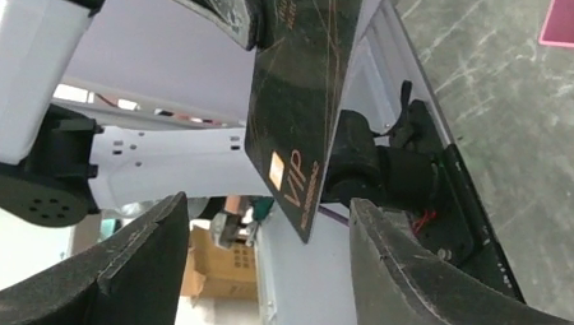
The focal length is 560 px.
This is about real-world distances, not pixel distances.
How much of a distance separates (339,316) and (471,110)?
33.8 centimetres

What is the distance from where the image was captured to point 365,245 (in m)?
0.11

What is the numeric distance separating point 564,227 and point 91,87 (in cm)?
66.7

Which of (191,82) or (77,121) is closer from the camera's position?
(77,121)

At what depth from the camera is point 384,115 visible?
0.69 m

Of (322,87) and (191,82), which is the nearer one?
(322,87)

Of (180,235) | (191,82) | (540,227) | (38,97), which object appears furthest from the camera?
(191,82)

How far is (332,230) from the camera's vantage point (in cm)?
79.8

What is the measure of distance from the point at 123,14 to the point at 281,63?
0.62 meters

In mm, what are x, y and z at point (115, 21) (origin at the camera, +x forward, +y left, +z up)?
(733, 230, 190)

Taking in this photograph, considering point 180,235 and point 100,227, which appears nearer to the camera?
point 180,235

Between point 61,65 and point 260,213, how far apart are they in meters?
0.75

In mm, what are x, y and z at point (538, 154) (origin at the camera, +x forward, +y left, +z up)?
(451, -206, 7)

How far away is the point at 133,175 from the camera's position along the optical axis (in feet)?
1.58

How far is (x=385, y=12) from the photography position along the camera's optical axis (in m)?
0.74

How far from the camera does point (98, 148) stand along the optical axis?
0.49 m

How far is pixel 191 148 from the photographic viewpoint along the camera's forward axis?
490mm

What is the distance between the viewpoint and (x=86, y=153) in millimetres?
486

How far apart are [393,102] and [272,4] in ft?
1.72

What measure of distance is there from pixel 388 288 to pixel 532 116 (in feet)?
1.39

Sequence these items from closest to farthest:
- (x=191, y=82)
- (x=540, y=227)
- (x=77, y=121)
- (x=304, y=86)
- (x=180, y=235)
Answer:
(x=180, y=235)
(x=304, y=86)
(x=540, y=227)
(x=77, y=121)
(x=191, y=82)

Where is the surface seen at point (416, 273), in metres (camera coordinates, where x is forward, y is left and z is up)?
(0.090, -0.021, -0.018)

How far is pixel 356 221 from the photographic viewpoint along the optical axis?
0.417 feet
